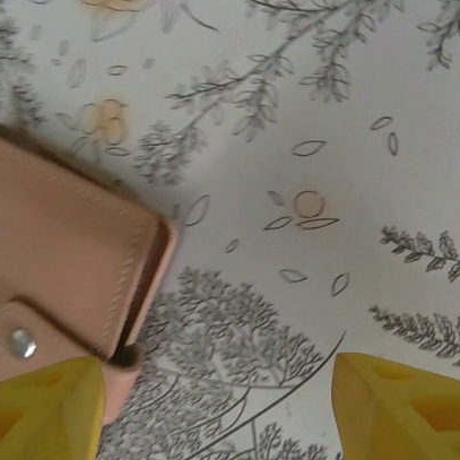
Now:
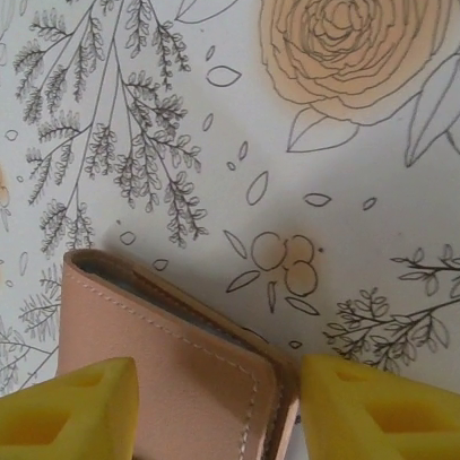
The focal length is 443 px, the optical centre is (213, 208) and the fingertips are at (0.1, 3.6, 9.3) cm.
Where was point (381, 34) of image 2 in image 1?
out of view
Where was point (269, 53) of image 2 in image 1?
out of view
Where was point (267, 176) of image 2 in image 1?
[81, 63]
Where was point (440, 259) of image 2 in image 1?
[191, 87]
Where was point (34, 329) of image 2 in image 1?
out of view
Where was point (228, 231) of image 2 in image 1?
[60, 112]
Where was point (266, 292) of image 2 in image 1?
[92, 150]
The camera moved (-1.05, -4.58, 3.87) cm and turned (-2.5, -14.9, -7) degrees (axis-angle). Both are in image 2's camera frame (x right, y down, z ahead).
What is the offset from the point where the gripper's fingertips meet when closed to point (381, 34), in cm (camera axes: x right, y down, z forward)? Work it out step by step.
In image 1: out of view, so can't triangulate
Depth by eye ≈ 8.0 cm
Right of the camera = (x - centre x) × depth / focal length = (381 - 213) × 8.0 / 443 = 3.0 cm
Down from the camera = (y - centre y) × depth / focal length = (34 - 208) × 8.0 / 443 = -3.1 cm
From the fingertips = (right, down, depth) - fingertips = (3.0, -3.1, 8.0) - (0.1, 3.6, 9.3) = (2.9, -6.7, -1.3) cm
Is that point where the fingertips would close? no
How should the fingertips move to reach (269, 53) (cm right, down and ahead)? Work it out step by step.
In image 1: out of view, so can't triangulate
Depth by eye ≈ 9.5 cm
Right of the camera = (x - centre x) × depth / focal length = (269 - 213) × 9.5 / 443 = 1.2 cm
Down from the camera = (y - centre y) × depth / focal length = (53 - 208) × 9.5 / 443 = -3.3 cm
From the fingertips = (right, down, depth) - fingertips = (1.2, -3.3, 9.5) - (0.1, 3.6, 9.3) = (1.1, -6.9, 0.2) cm
Is that point where the fingertips would close? no
